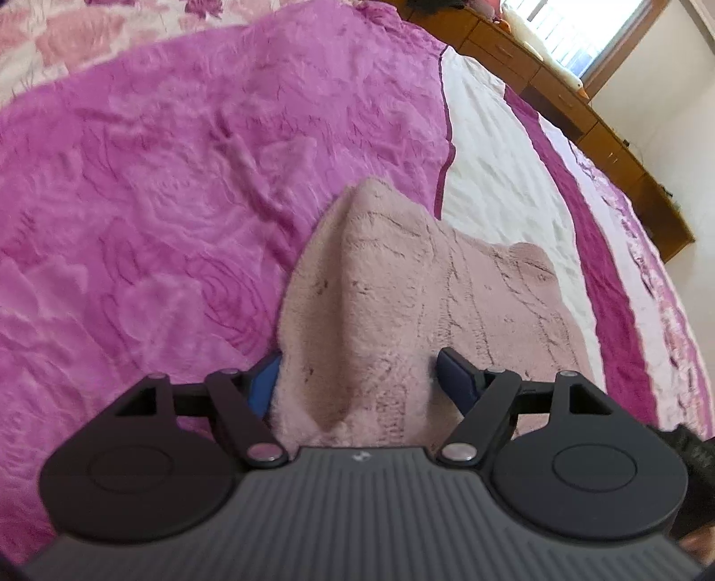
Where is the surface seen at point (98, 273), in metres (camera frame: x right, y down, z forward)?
(-0.134, -0.001, 0.129)

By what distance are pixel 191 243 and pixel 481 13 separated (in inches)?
98.28

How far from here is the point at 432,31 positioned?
1.670 m

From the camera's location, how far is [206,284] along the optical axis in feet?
0.528

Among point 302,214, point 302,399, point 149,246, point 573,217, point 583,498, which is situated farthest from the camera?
point 573,217

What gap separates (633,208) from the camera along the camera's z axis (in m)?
1.837

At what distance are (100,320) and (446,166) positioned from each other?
37.7cm

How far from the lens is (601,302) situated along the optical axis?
425 mm

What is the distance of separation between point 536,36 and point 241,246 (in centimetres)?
267.9

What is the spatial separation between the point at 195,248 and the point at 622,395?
1.673 feet

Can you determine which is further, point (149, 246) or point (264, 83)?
point (264, 83)

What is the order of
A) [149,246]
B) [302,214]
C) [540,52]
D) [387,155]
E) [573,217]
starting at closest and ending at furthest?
1. [149,246]
2. [302,214]
3. [387,155]
4. [573,217]
5. [540,52]

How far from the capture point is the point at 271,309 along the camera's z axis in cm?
17.2

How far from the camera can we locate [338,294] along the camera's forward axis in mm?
160

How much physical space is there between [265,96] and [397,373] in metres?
0.280

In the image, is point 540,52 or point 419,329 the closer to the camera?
point 419,329

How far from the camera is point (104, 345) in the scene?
114mm

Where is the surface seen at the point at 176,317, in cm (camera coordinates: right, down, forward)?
(-8.9, 2.0, 14.0)

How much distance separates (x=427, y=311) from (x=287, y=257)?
0.088 m

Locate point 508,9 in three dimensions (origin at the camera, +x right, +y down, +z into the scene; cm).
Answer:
(107.8, -196.8, 168.5)

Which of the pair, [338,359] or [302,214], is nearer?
[338,359]

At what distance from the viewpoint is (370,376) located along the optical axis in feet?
0.420

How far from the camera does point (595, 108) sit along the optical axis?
6.726ft
